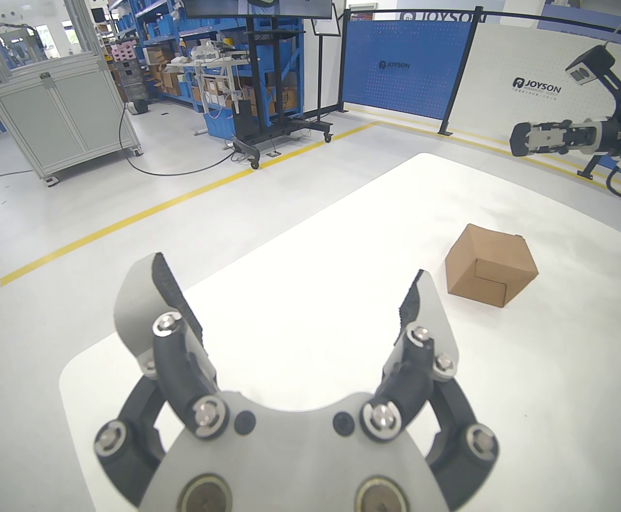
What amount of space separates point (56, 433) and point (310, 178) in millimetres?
1959

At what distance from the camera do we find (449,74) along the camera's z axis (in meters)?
2.259

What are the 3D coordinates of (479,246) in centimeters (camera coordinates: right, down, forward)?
(25.5, -2.0, 31.5)

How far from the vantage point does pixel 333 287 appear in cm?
36.2

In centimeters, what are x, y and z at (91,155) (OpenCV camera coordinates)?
(-190.0, -97.4, 203.3)

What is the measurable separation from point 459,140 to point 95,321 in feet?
11.409

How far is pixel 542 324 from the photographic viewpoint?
317mm

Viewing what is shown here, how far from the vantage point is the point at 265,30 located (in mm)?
1710

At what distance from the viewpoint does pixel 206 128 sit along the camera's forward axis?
2.920 m

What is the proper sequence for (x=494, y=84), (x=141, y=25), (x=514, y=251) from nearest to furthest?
(x=514, y=251), (x=494, y=84), (x=141, y=25)

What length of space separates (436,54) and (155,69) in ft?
14.232

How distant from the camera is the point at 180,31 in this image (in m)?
2.846

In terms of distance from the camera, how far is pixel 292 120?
2.472 metres

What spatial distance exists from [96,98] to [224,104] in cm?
112.3

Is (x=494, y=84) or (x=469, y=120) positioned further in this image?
(x=469, y=120)

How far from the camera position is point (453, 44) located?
2092mm

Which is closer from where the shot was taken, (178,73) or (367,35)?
(367,35)

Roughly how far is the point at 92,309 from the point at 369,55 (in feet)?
12.016

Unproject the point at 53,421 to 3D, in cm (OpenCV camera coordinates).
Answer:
(-84.7, 56.0, 71.3)

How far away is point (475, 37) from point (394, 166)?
1.529 meters

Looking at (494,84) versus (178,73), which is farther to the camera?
(178,73)

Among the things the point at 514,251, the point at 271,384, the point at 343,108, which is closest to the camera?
the point at 271,384

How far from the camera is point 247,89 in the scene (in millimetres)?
2243
